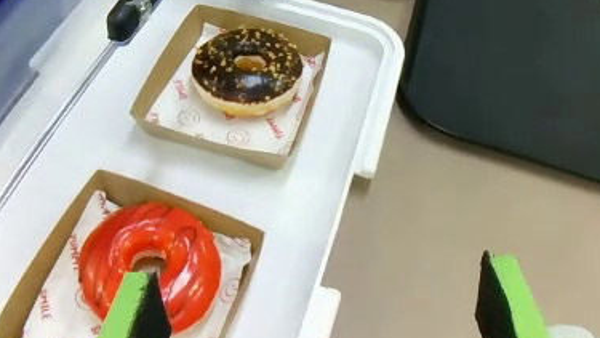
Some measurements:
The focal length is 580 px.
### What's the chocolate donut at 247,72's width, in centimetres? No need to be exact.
9 cm

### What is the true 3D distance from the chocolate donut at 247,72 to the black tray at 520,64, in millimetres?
291 mm

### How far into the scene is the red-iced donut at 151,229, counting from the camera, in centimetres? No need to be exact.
36 cm

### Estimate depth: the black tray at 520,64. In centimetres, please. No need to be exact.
56 cm

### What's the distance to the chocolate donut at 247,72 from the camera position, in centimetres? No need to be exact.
48 cm

